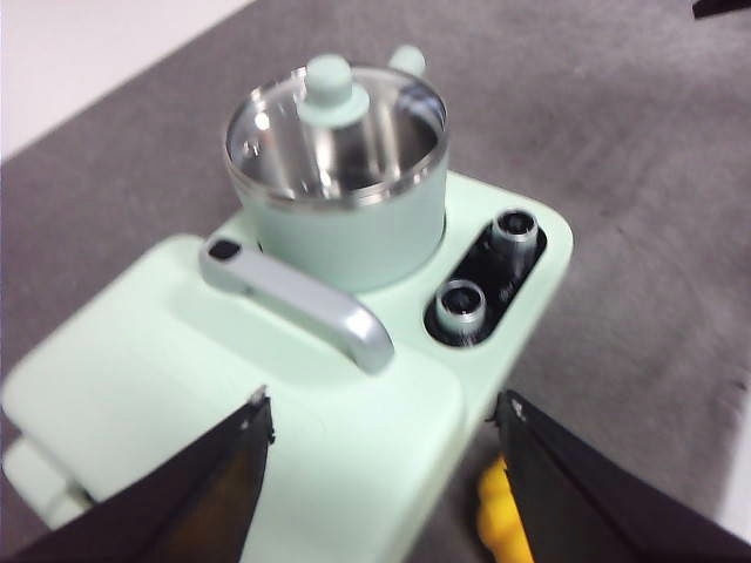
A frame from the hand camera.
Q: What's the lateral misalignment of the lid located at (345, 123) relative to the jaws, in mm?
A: 27 mm left
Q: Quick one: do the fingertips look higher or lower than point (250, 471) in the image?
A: higher
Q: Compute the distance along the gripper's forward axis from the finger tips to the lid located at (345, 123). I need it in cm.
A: 26.2 cm
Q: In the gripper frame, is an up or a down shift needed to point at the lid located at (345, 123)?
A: up
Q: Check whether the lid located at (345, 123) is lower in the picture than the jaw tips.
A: no
